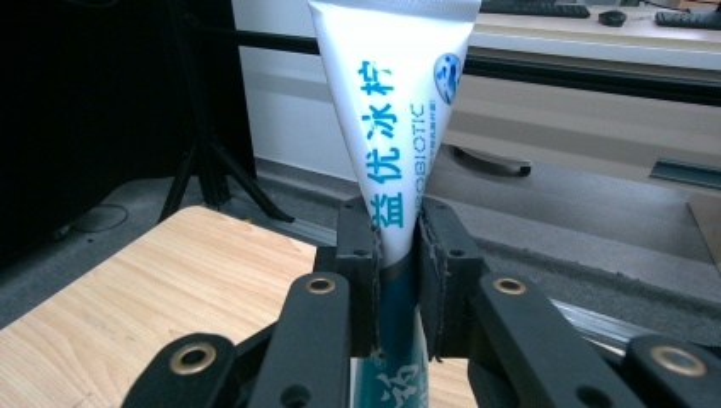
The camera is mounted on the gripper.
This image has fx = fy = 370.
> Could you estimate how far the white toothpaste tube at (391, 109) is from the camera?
roughly 0.085 meters
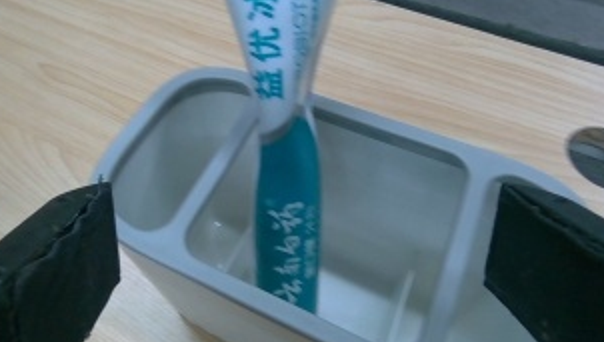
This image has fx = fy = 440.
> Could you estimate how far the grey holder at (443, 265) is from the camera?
roughly 0.126 meters
